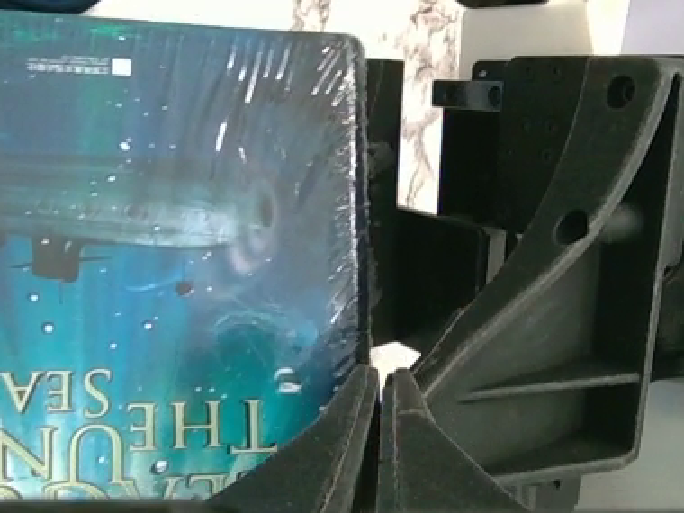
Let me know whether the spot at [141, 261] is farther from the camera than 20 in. No.
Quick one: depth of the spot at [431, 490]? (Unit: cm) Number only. 8.1
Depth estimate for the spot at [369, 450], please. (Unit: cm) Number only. 10.6
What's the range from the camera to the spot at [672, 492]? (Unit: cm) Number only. 66.4
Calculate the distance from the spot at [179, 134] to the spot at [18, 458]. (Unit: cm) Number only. 9.0
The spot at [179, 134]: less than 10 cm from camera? No.
